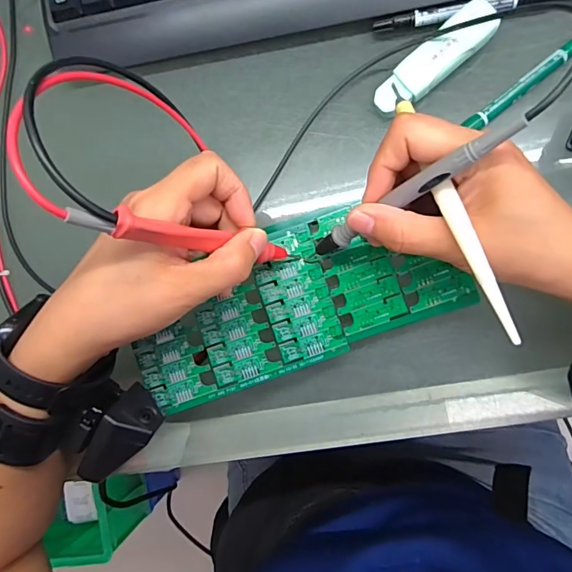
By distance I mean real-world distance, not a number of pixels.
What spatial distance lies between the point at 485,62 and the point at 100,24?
26.7 cm

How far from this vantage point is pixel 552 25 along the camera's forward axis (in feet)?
0.948

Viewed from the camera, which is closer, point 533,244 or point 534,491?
point 533,244

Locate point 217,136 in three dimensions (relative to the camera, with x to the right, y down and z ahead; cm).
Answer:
(-4.9, -10.7, 31.4)

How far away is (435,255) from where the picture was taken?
0.218 m

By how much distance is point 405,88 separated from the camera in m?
0.286

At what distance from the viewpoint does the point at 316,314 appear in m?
0.281

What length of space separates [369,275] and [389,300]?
20 millimetres

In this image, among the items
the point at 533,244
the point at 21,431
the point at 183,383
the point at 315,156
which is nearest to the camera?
the point at 533,244

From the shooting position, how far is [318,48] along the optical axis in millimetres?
311

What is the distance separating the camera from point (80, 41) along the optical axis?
1.038ft

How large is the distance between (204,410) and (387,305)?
0.149 metres

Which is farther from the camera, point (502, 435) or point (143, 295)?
point (502, 435)

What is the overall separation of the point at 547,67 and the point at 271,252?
212 mm

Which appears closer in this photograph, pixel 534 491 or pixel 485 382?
pixel 485 382

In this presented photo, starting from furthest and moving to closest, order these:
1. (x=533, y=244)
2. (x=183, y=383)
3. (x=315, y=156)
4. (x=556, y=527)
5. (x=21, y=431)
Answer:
(x=556, y=527) > (x=315, y=156) > (x=183, y=383) > (x=21, y=431) > (x=533, y=244)

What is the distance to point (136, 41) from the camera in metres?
0.311

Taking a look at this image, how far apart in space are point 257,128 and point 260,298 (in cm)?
12.5

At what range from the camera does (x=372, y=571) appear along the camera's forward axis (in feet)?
0.860

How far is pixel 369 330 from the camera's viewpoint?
27.9 centimetres

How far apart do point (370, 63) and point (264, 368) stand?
0.217 m

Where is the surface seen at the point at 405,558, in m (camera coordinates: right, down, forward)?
(0.072, 0.164, 0.263)

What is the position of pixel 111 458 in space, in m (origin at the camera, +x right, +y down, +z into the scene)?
(-0.106, 0.105, 0.267)
